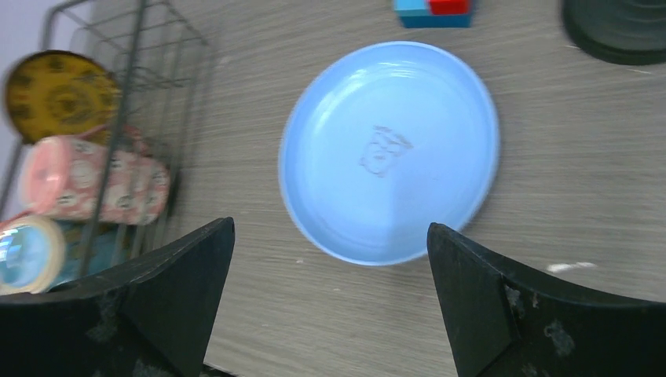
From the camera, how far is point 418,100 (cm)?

30.5 cm.

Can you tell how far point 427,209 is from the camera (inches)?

11.2 in.

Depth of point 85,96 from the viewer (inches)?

19.8 in.

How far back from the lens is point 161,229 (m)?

0.459 m.

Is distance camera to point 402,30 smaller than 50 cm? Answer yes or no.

Yes.

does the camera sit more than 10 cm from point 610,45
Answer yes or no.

Yes.

